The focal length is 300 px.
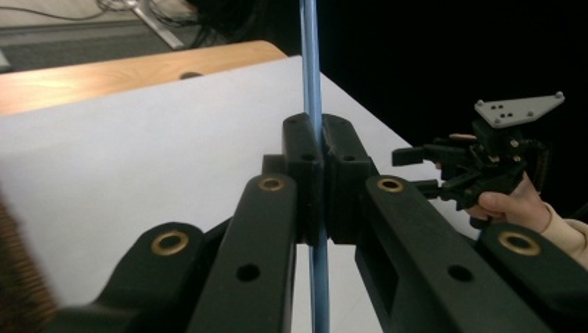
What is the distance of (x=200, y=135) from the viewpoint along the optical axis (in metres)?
0.40

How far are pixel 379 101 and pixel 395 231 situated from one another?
1162mm

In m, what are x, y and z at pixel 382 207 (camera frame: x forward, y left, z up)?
(0.070, -0.021, -0.010)

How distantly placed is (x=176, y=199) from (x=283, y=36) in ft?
4.56

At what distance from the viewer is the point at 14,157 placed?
0.958 ft

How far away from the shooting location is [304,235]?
3.67 inches

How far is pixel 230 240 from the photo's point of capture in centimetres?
6.0

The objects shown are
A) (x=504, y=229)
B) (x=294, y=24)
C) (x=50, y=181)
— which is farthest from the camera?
(x=294, y=24)

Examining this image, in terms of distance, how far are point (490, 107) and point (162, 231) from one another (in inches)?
14.67

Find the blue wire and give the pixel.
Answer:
[309,77]

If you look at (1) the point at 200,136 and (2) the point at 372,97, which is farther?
(2) the point at 372,97

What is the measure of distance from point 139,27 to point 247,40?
0.66 meters

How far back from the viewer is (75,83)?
40.9 cm

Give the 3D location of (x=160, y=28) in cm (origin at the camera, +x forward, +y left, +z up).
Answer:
(172.1, 77.1, 79.6)

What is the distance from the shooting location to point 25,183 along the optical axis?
0.28 metres

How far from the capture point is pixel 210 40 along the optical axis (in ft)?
5.98

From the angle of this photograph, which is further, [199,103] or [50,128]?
[199,103]

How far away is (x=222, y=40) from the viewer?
183.9 centimetres
